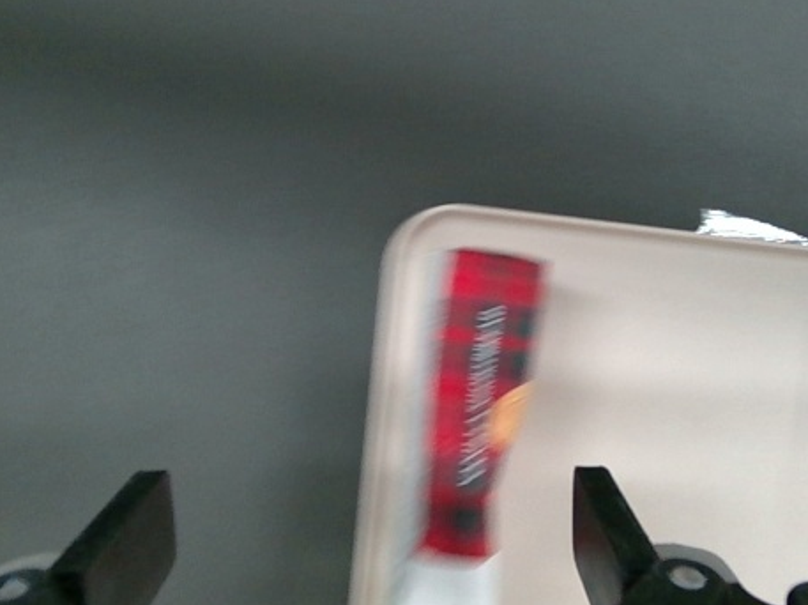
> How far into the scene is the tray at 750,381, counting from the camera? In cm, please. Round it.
~39 cm
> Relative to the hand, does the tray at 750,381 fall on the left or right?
Right
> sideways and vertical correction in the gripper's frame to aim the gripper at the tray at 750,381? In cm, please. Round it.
Right by 20 cm, down by 6 cm
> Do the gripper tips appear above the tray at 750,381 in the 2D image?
No
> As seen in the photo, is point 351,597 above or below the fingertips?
Below
